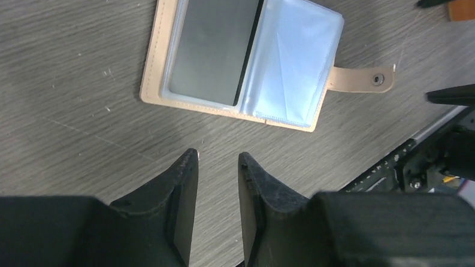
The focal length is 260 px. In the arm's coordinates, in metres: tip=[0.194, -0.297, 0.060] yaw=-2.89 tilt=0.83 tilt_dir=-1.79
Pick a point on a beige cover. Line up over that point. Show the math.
Beige cover: pixel (348, 81)
Going straight down, the gripper lands at: (189, 140)
Offset right in the image ~ 0.144 m
Offset up in the image ~ 0.043 m
Image right, in the arm's axes = (cos(yaw), sin(yaw)) = (cos(-2.89), sin(-2.89)) = (-0.969, -0.249)
Image up, in the arm's axes = (-sin(yaw), cos(yaw)) = (0.249, -0.969)
Move = offset right * image right + offset up * image up = 0.144 * (-0.969, -0.249) + 0.043 * (0.249, -0.969) = (-0.129, -0.078) m
Goal = tip + move = (0.194, -0.297) + (-0.129, -0.078) = (0.065, -0.375) m
Length of the move = sqrt((-0.129)**2 + (-0.078)**2) = 0.151 m
Lined up already (within 0.02 m)? 0.151 >= 0.02, so no
